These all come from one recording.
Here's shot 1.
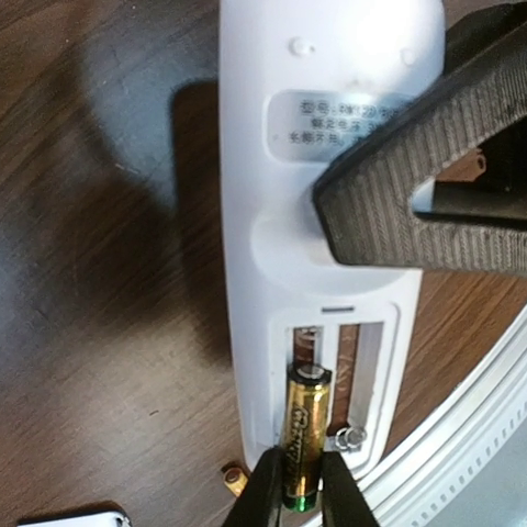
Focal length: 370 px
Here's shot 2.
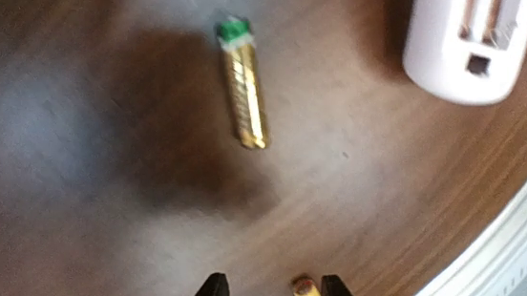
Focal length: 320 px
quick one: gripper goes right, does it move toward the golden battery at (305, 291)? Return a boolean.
true
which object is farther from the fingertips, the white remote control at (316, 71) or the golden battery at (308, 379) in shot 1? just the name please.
white remote control
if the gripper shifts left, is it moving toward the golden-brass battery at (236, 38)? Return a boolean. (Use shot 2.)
true
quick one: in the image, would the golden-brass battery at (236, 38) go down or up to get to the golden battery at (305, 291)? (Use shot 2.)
down
